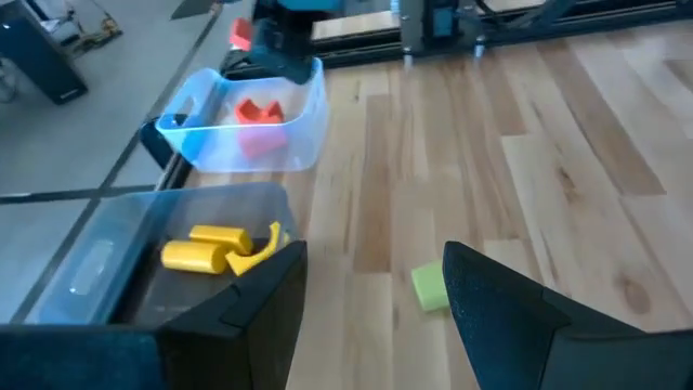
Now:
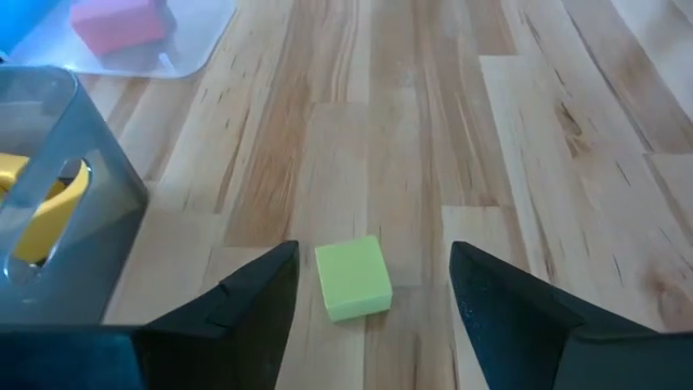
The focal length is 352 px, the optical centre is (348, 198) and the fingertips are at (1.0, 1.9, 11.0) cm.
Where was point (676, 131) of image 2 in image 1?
[644, 181]
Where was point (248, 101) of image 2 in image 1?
[350, 182]
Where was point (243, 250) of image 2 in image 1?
[366, 275]
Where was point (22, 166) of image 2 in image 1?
[241, 234]
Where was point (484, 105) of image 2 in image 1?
[506, 172]
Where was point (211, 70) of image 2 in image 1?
[321, 164]
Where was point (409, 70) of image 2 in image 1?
[453, 153]
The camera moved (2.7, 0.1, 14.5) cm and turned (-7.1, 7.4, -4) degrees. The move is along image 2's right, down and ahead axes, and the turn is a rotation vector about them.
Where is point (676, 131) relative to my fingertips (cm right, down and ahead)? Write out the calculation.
Same point in image 1: (644, 181)
Lens distortion: small
Without the rotation = (644, 181) rotated by (7.1, -7.4, 4) degrees = (578, 158)
Parallax in x = 578 - 676 = -98 px
Pixels from centre = 578 - 348 = 230 px
Depth = (focal length × move right - pixels from centre × move ahead) / parallax = (352 × 2.7 - 230 × 14.5) / (-98) = (950.4 - 3335) / (-98) = -2384.6 / (-98) = 24.3 cm
Right of the camera ≈ 22.9 cm
Down from the camera ≈ -4.7 cm
From the fingertips = (right, down, depth) - fingertips = (22.9, -4.7, 24.3) - (1.0, 1.9, 11.0) = (21.9, -6.6, 13.3) cm
Between the fingers? no
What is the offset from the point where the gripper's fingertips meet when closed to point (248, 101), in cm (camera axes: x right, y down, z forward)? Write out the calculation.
Same point in image 1: (350, 182)
Lens distortion: small
Without the rotation = (350, 182) rotated by (7.1, -7.4, 4) degrees = (307, 136)
Parallax in x = 307 - 248 = 59 px
Pixels from centre = 307 - 348 = -41 px
Depth = (focal length × move right - pixels from centre × move ahead) / parallax = (352 × 2.7 - (-41) × 14.5) / 59 = (950.4 - (-594.5)) / 59 = 1544.9 / 59 = 26.2 cm
Right of the camera = (x - centre x) × depth / focal length = (248 - 348) × 26.2 / 352 = -7.4 cm
Down from the camera = (y - centre y) × depth / focal length = (101 - 198) × 26.2 / 352 = -7.2 cm
From the fingertips = (right, down, depth) - fingertips = (-7.4, -7.2, 26.2) - (1.0, 1.9, 11.0) = (-8.4, -9.1, 15.2) cm
Between the fingers? no
